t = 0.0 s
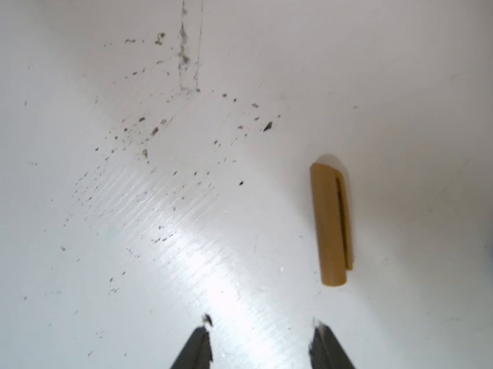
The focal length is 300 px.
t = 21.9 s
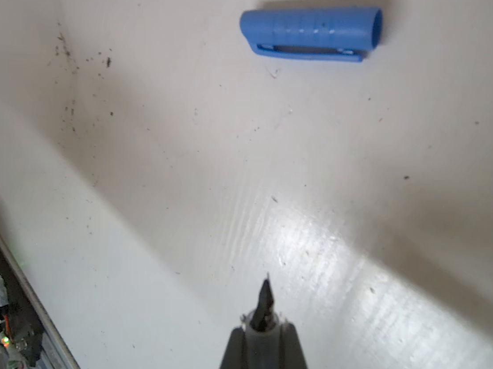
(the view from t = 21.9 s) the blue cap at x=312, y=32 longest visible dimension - 2.2 inches.
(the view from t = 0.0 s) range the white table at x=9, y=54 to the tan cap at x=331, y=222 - 8.7 inches.
